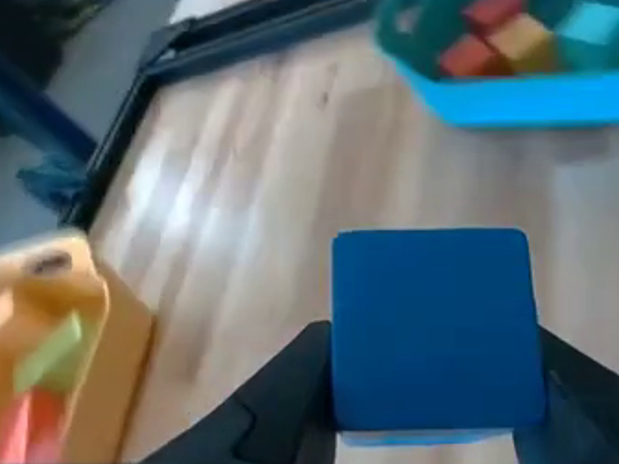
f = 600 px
Input: Consider two claims. First: the blue block at (x=433, y=358) is farther from the lens than the yellow block at (x=524, y=39). Second: the yellow block at (x=524, y=39) is farther from the lens than the blue block at (x=433, y=358). Which one is correct, the first claim or the second claim? Format: JSON
Output: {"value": "the second claim"}
Input: Using a depth slice that isolates whichever of the red block at (x=500, y=4) and the blue block at (x=433, y=358) is nearer, would the slice exclude the blue block at (x=433, y=358)? Format: JSON
Output: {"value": "no"}
Input: Moving your eyes upward from the bottom of the picture, which do you hit first: the red block at (x=500, y=4) or the blue block at (x=433, y=358)? Format: JSON
Output: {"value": "the blue block"}
Input: Does dragging the red block at (x=500, y=4) rightward take it away from the middle of the image? Format: JSON
Output: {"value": "yes"}
